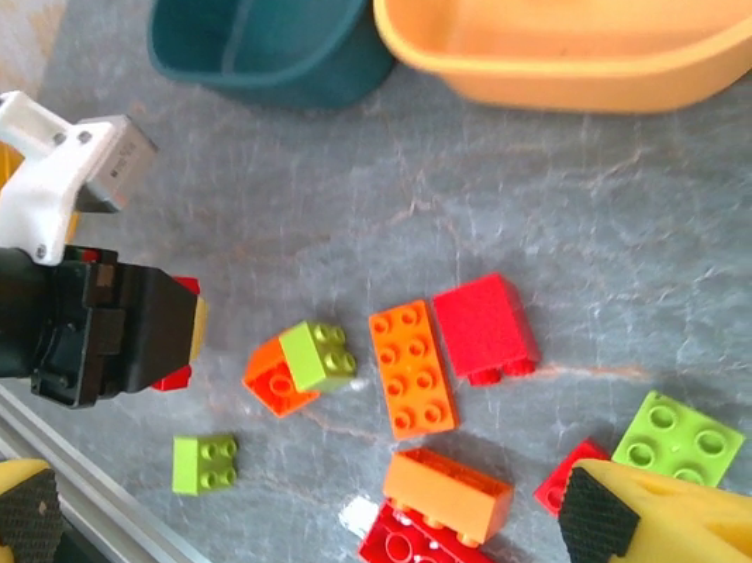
Suppose I rotate this shot 90° counterclockwise to make it portrait. Will the orange lego @ (416, 382) sit lower or higher in the frame than the green lego @ (672, 441)? Lower.
From the camera's view, to sweep the green lego @ (672, 441) away from the gripper, do you sweep to the left? No.
With a left-right mirroring error, which side of the gripper would the orange lego @ (416, 382) show up on in the camera image, left or right? Left.
Which would survive longer if the image were gradually cropped from the right: the lime green brick @ (321, 366) or the red lego @ (480, 317)? The lime green brick.
Going left to right through the image, is the red lego @ (480, 317) the first of the lime green brick @ (321, 366) and the red lego @ (480, 317) you would count? No.
